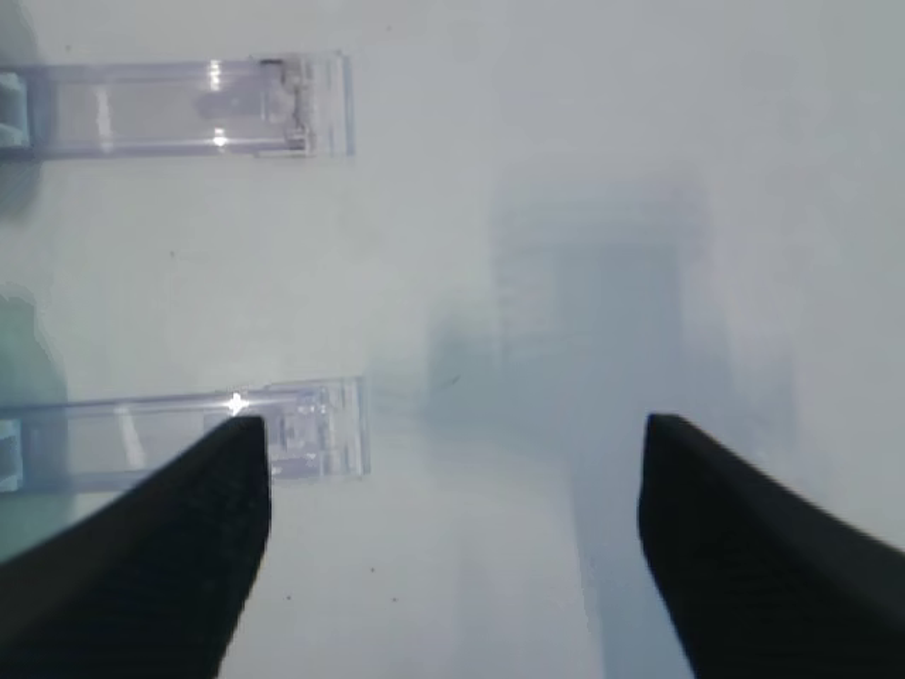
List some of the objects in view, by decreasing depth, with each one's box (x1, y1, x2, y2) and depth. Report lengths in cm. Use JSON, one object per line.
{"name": "clear plastic box", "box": [0, 378, 370, 492], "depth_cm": 27.1}
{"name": "clear plastic box", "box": [0, 52, 354, 160], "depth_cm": 26.6}

